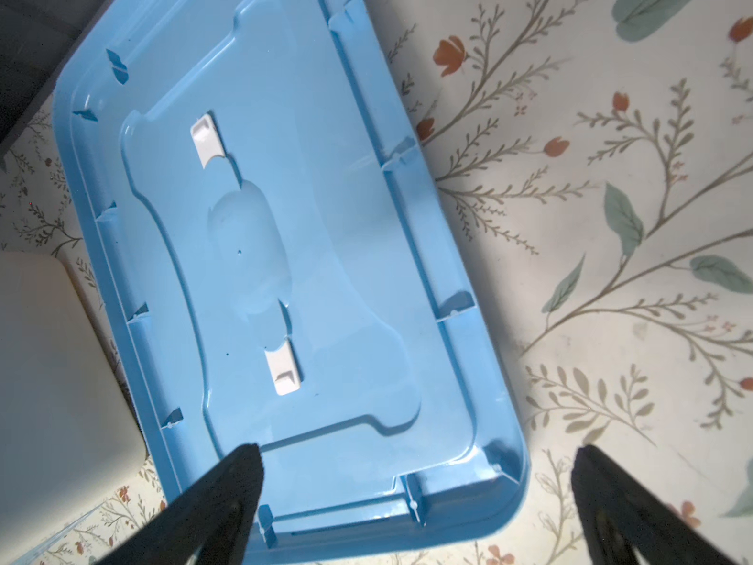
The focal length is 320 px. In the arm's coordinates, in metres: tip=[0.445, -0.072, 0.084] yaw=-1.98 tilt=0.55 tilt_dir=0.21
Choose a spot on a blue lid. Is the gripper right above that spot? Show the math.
Blue lid: at (299, 249)
Going straight down, the gripper lands at: (459, 386)
Gap right in the image ≈ -0.092 m
Gap up in the image ≈ 0.064 m
Image right, in the arm's axes = (cos(yaw), sin(yaw)) = (cos(-1.98), sin(-1.98)) = (-0.398, -0.917)
Image up, in the arm's axes = (-sin(yaw), cos(yaw)) = (0.917, -0.398)
Move = gap right × image right + gap up × image up = -0.092 × (-0.398, -0.917) + 0.064 × (0.917, -0.398) = (0.095, 0.059) m
New position = tip + move = (0.445, -0.072) + (0.095, 0.059) = (0.540, -0.013) m
Distance to move = √(0.095² + 0.059²) = 0.112 m
Lined up (within 0.02 m)? 0.112 ≥ 0.02, so no
